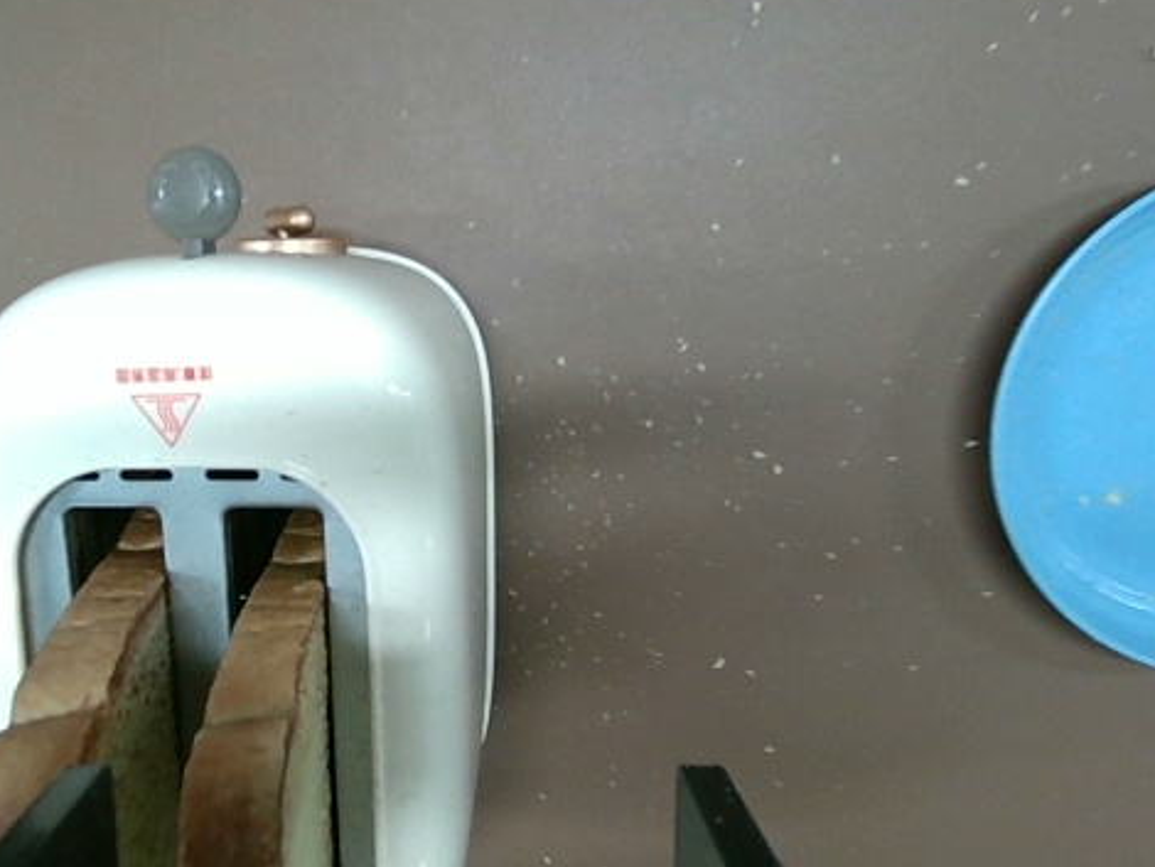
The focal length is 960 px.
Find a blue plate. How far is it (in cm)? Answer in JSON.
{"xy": [1114, 433], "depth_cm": 36.5}
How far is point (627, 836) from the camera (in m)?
0.416
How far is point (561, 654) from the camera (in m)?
0.404
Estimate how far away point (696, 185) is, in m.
0.368
